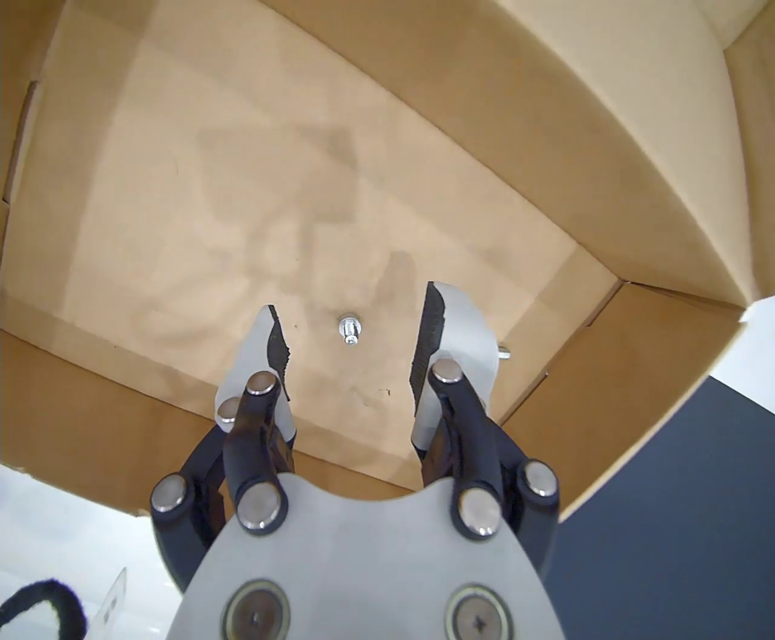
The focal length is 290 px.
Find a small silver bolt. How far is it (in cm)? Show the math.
Position in the image: (350, 331)
Opposite edges: (350, 314), (350, 345)
Span in the image = 345 − 314 = 31 px
Real span ≈ 1.7 cm
Distance = focal length × real span / span in the image = 290 × 1.7 / 31 = 15.9 cm
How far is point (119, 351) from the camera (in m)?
0.157
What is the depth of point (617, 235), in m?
0.125
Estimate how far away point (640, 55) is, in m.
0.081
